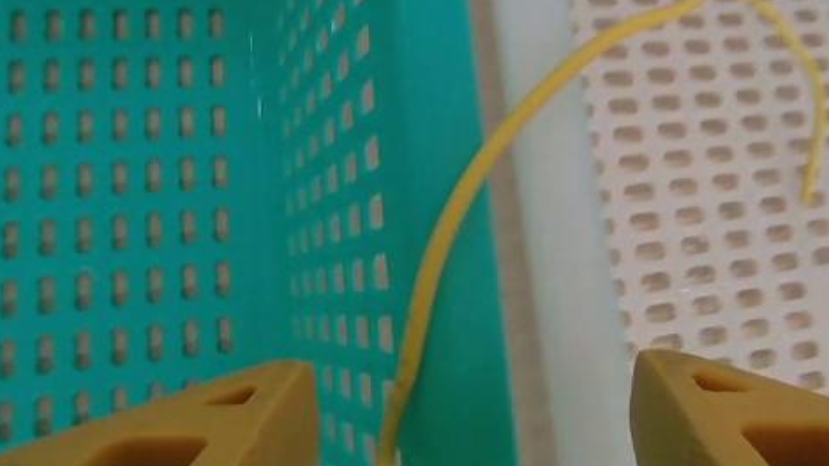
### If this photo were printed as a transparency, would the teal basket located at (193, 127) appear on the right or left when viewed face-up?
1. left 2. right
1

### In photo terms, if a rope tied to the teal basket located at (193, 127) is pulled rightwards, does the teal basket located at (193, 127) move away from the centre or toward the centre?
1. away from the centre 2. toward the centre
2

